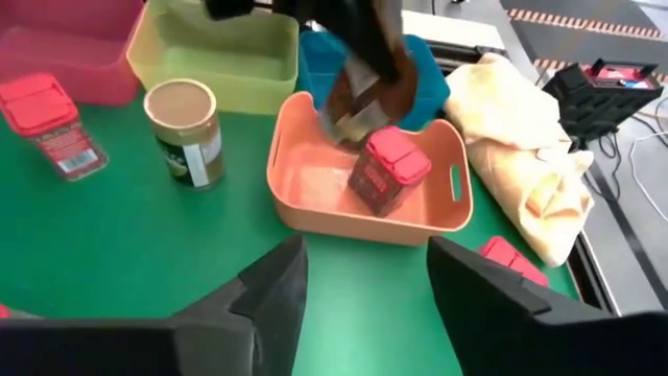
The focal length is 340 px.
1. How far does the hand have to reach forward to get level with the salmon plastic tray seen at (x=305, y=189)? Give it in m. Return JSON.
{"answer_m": 0.278}
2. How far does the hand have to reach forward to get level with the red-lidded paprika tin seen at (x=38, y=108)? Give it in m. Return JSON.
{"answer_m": 0.202}
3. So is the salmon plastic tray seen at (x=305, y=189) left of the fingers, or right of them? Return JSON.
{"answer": "left"}
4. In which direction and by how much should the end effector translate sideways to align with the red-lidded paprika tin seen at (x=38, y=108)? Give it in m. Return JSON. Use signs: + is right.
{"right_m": -0.276}
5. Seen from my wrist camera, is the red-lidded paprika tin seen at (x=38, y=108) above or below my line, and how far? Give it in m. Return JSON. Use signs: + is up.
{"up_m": 0.021}
